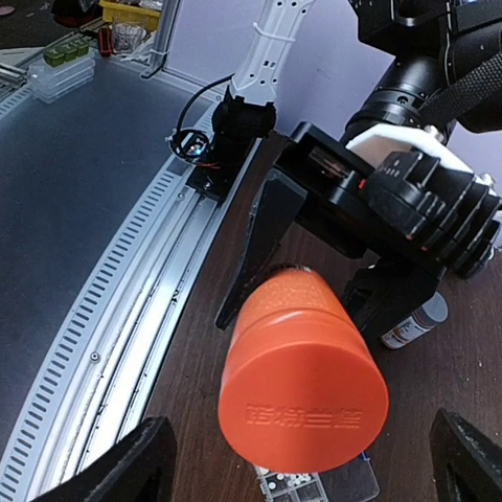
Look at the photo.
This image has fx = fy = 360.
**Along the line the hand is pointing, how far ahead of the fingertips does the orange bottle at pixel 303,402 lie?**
6 mm.

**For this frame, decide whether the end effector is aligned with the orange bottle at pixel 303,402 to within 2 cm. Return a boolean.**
True

